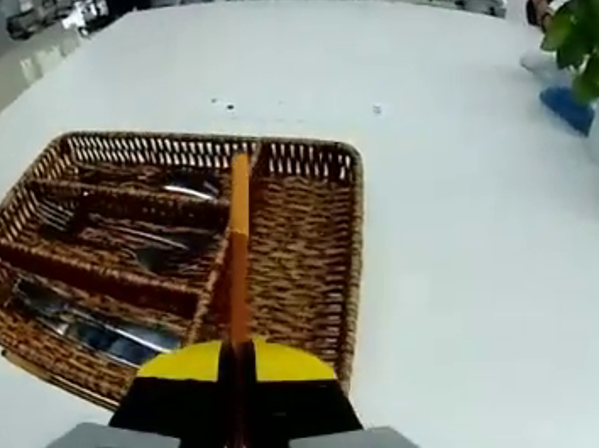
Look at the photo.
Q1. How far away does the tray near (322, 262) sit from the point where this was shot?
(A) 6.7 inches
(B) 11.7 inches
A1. B

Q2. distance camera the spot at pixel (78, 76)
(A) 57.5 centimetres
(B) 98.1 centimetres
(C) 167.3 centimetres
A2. A

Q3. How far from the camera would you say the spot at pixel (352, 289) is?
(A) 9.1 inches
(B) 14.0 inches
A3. A

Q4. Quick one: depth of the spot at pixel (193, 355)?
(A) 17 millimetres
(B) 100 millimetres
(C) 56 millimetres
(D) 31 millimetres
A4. B

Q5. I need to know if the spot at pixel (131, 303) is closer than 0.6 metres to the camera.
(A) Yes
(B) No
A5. A

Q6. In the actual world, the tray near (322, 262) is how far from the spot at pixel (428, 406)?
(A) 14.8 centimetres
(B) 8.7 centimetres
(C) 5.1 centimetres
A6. A

